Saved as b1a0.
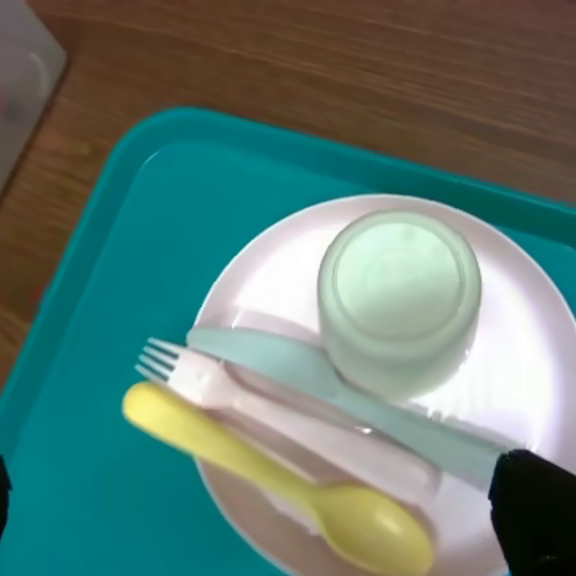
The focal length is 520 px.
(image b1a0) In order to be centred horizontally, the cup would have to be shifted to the left.
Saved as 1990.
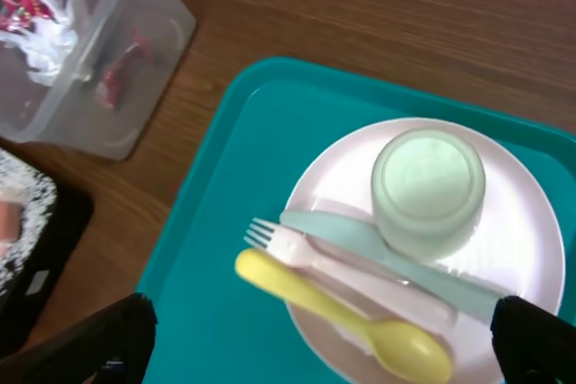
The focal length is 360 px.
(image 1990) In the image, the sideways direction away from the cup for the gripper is left.
